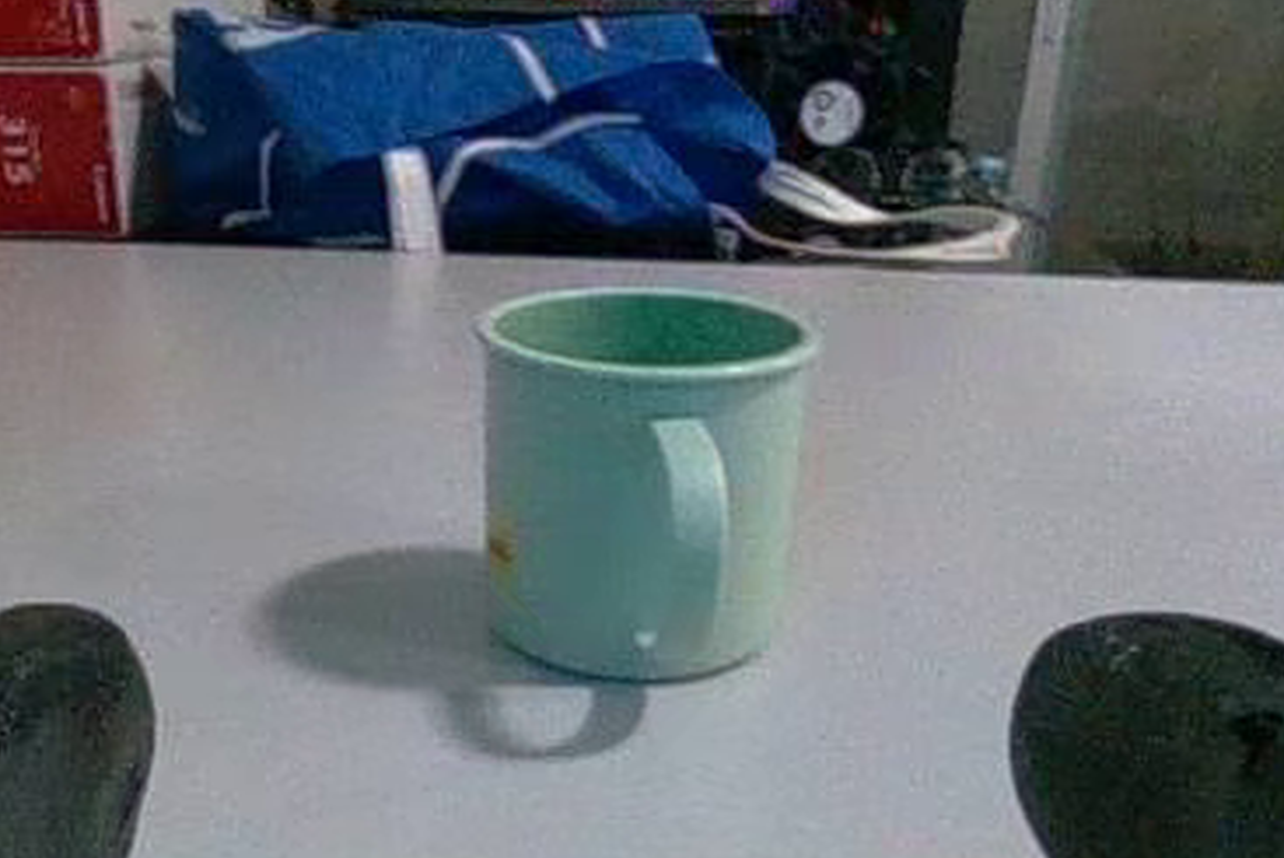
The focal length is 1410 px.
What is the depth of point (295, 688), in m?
0.34
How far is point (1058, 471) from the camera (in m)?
0.48
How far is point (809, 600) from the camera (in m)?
0.39
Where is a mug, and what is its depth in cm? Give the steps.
Position in the image: (642, 421)
Endpoints: (488, 485), (795, 485)
Span in pixels = 795 - 488 = 307 px
Actual span ≈ 7.4 cm
Distance from the camera = focal length · actual span / span in pixels = 1410 · 7.4 / 307 = 34.0 cm
